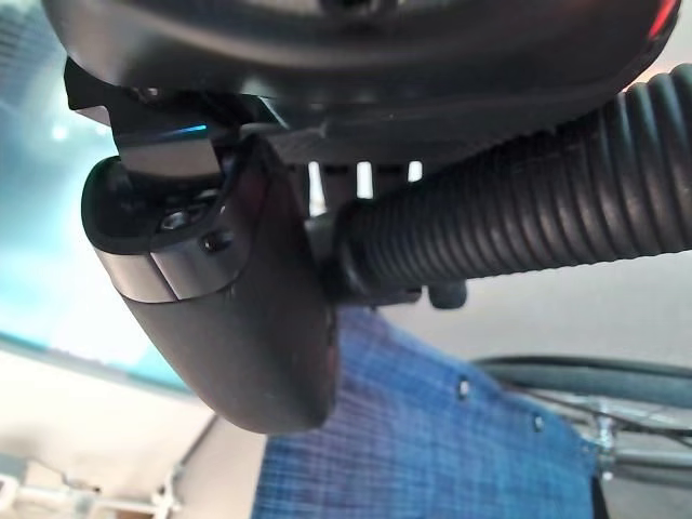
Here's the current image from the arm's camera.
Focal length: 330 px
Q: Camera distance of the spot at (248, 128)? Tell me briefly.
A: Somewhere near 61 mm.
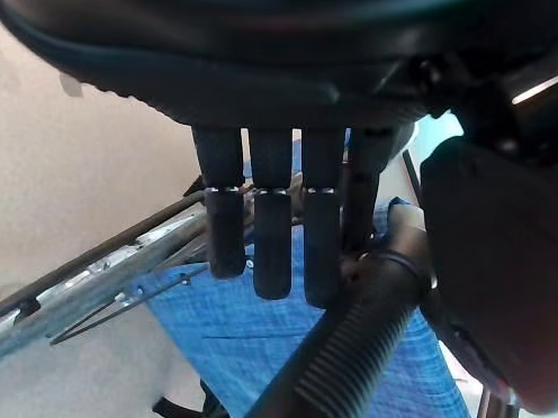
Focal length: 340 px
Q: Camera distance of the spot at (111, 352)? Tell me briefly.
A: Somewhere near 801 mm.
